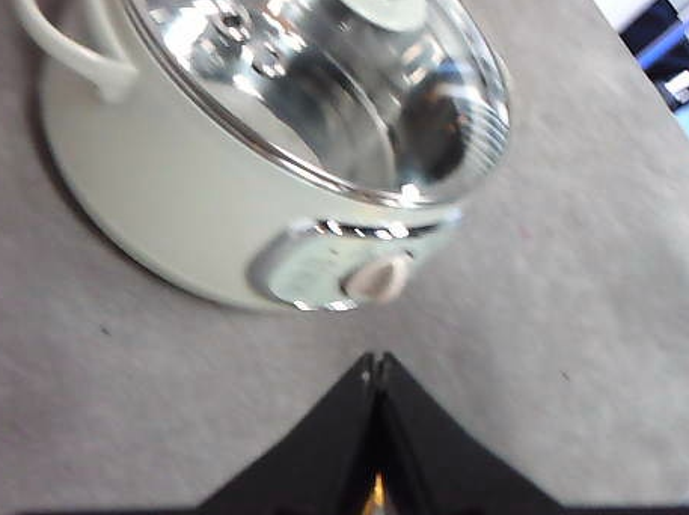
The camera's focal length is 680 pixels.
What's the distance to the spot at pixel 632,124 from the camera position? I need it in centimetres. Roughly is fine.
approx. 86 centimetres

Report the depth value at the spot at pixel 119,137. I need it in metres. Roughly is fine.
approx. 0.32 metres

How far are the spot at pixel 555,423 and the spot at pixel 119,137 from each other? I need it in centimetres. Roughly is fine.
approx. 37 centimetres

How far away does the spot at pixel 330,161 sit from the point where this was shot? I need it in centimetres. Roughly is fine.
approx. 49 centimetres

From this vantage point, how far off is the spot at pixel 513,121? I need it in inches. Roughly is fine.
approx. 28 inches

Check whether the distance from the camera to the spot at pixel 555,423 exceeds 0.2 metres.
yes

